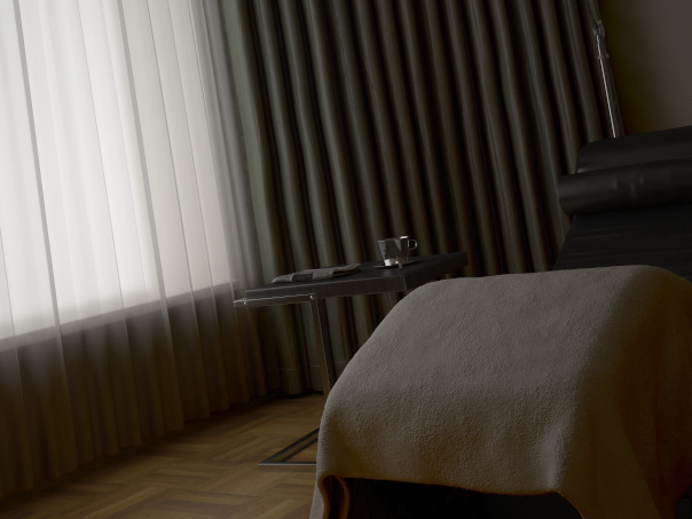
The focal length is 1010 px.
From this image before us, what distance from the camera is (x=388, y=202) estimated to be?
13.1 feet

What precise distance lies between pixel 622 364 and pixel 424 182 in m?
2.14

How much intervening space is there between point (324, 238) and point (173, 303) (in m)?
0.65

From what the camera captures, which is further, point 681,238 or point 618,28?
point 618,28

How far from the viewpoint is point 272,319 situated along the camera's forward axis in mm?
4003

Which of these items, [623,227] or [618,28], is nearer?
[623,227]

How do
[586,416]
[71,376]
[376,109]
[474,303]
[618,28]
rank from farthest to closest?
[618,28] > [376,109] > [71,376] > [474,303] > [586,416]

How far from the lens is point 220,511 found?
107 inches

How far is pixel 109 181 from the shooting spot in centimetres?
343

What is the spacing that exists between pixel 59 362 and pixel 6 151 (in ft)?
2.22

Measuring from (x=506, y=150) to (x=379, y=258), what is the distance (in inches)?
27.3

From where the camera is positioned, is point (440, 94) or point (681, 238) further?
point (440, 94)

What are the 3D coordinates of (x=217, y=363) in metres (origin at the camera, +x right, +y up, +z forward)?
(-0.47, -0.38, 3.75)

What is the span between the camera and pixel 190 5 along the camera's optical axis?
381cm

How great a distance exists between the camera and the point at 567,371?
1955mm

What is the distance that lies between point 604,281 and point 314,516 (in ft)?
2.62

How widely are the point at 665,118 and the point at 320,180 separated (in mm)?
1482

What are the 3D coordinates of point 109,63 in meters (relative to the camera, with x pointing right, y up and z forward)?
(-0.81, 0.67, 3.39)

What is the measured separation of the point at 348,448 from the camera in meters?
2.17

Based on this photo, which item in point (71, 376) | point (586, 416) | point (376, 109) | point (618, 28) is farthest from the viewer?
point (618, 28)

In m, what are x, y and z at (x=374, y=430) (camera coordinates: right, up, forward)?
(0.05, -0.34, 2.14)

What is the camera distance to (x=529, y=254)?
13.7ft

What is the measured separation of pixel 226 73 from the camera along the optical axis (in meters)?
3.93
